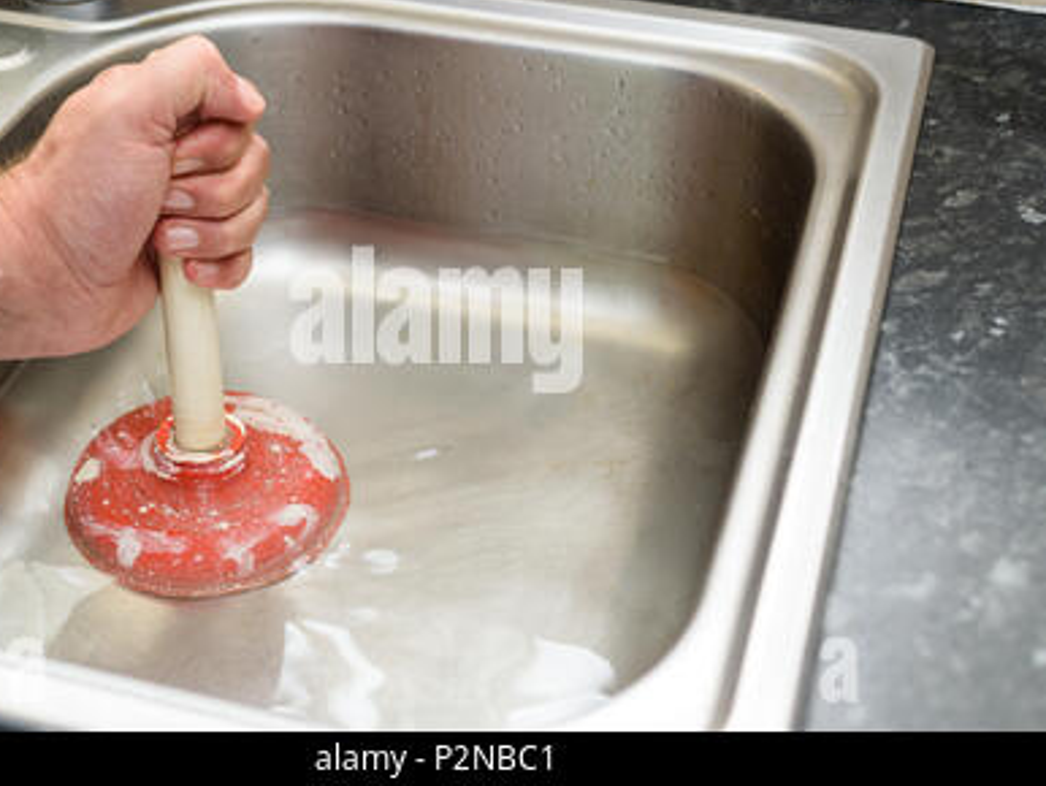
Looking at the picture, what's the actual width of the wooden plunger handle at (193, 361)?
A: 22 millimeters
B: 42 millimeters
C: 12 millimeters
A

How much length does the plunger rubber cup at (207, 500) have?
A: 126 millimeters
B: 83 millimeters
A

What's the as-the-crow-flies distance from the wooden plunger handle at (193, 361) to the plunger rubber cup at (207, 500)?
A: 71 millimeters
B: 275 millimeters
C: 140 millimeters
A

